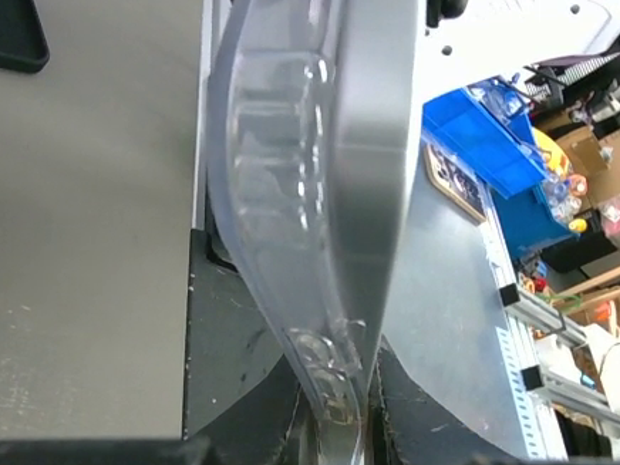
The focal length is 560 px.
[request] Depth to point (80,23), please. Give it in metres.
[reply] 0.420 m or so.
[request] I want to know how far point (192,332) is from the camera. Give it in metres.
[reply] I'd estimate 0.362 m.
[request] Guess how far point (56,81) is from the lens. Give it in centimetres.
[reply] Around 37.8 cm.
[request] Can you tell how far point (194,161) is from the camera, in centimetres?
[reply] I'd estimate 44.2 cm.
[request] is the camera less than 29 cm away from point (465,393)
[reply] No.
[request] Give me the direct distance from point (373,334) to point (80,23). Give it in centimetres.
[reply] Roughly 41.7 cm in a straight line.
